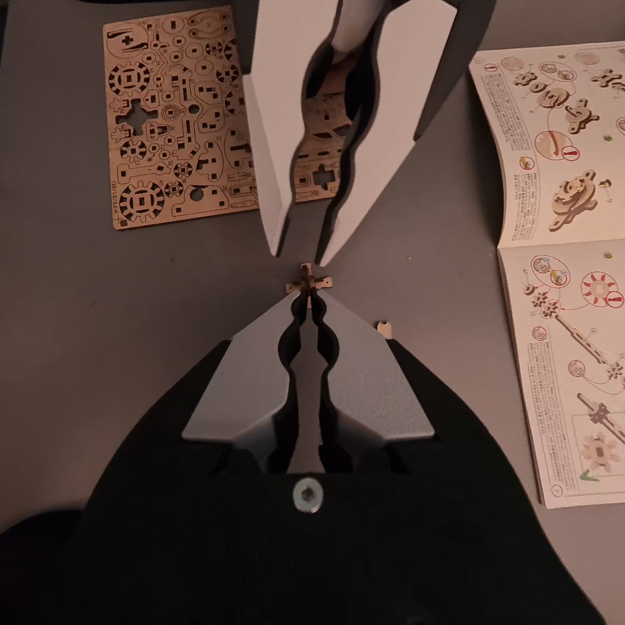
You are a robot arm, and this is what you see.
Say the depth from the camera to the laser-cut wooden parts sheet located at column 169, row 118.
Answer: Approximately 18.5cm.
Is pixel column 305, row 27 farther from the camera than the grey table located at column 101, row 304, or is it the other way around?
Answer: The grey table located at column 101, row 304.
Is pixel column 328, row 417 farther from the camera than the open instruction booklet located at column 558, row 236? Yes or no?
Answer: No.
